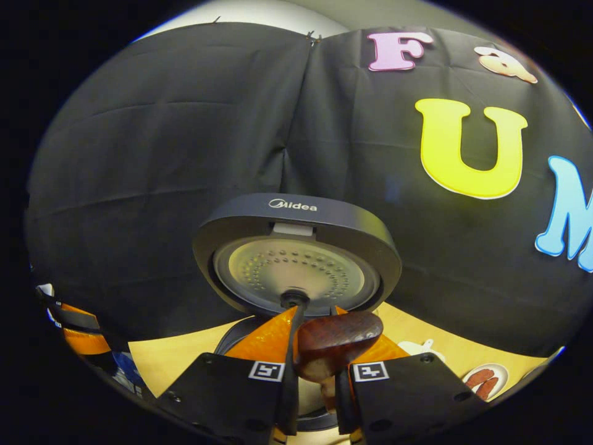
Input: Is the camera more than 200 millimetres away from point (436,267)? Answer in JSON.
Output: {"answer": true}
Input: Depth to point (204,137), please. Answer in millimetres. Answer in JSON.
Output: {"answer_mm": 709}
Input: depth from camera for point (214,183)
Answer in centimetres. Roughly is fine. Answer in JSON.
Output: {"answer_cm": 80}
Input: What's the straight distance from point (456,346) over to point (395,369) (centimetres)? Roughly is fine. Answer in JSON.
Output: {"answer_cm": 55}
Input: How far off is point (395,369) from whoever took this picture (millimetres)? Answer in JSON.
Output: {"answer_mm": 52}
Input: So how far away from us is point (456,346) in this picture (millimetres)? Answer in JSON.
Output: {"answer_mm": 294}
